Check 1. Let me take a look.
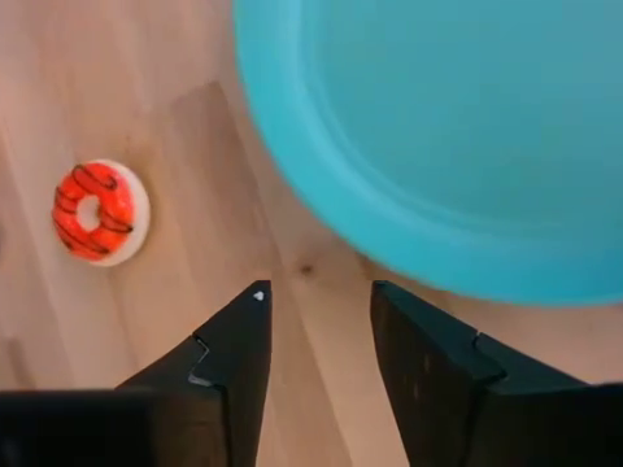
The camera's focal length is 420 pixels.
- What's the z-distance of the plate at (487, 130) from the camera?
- 153 mm or so.
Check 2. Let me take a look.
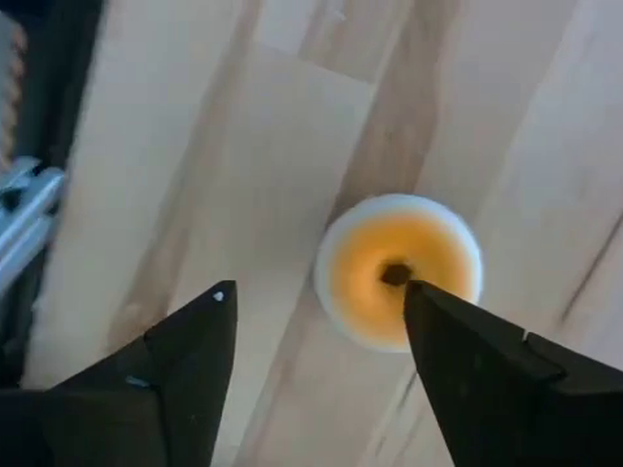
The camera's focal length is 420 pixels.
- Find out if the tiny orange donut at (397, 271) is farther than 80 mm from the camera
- yes
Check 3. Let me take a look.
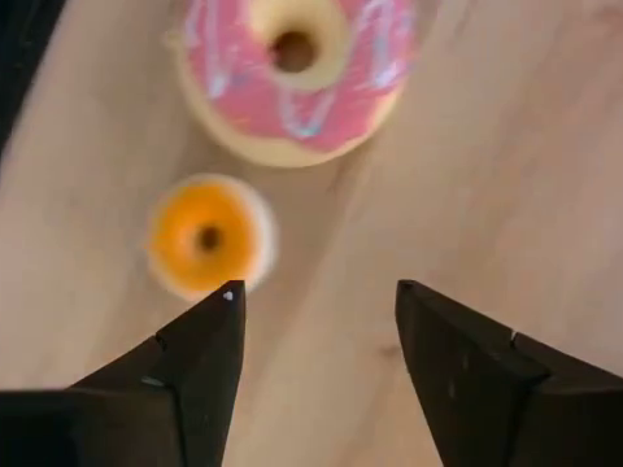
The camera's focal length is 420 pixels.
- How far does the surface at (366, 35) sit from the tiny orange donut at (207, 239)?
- They're about 89 mm apart.
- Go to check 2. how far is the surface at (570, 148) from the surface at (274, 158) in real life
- Somewhere around 91 mm.
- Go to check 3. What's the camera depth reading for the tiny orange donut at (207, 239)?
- 155 mm.
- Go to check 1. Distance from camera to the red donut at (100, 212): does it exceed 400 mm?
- no
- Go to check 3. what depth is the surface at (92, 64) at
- I'd say 168 mm.
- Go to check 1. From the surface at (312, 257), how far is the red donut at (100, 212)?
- Looks like 99 mm.
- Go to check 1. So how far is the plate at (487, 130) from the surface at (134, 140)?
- It's about 156 mm.
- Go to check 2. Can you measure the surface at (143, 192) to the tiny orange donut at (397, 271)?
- 93 mm or so.
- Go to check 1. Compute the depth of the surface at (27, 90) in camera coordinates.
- 217 mm from the camera.
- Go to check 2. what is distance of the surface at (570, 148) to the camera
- 130 mm.
